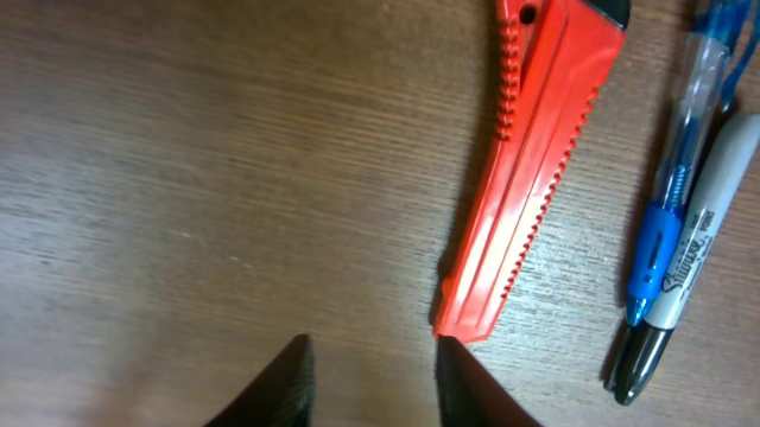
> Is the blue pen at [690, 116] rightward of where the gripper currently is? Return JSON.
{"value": true}
